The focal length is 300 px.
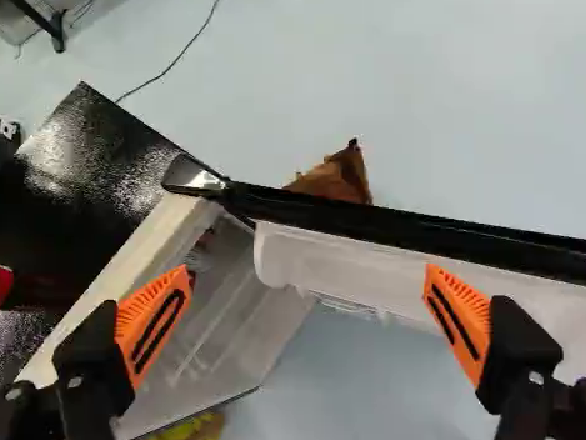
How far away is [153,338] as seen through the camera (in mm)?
146

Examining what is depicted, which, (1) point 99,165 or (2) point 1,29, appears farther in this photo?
(2) point 1,29

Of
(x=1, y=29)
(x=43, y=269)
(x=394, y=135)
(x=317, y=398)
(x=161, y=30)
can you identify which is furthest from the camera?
(x=1, y=29)

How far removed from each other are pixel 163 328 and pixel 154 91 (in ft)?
6.528

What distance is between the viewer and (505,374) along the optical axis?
0.110m

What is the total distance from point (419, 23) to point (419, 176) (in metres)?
0.826

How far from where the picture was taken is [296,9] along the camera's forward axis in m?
1.654

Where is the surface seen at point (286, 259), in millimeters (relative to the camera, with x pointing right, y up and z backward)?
(-7, -49, -377)

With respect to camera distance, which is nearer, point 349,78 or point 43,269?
point 43,269

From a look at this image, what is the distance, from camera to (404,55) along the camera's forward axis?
4.338 feet

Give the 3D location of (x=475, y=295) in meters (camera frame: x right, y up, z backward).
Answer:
(0.089, -0.037, -0.142)

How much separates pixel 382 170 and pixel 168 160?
3.074ft

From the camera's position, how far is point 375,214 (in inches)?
11.66

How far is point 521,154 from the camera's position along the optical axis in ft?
3.363

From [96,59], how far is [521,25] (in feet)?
8.459

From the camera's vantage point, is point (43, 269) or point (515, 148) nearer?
point (43, 269)

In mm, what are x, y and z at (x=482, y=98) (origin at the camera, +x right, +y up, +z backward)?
(765, 491, -1140)

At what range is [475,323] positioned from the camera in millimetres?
125

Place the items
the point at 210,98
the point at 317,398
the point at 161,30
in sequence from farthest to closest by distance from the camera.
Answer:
the point at 161,30 > the point at 210,98 > the point at 317,398

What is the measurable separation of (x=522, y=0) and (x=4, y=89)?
3.556m

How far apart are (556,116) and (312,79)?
1.014 meters

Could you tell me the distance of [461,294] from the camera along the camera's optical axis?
0.142 meters

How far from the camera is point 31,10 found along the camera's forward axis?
216.4 cm
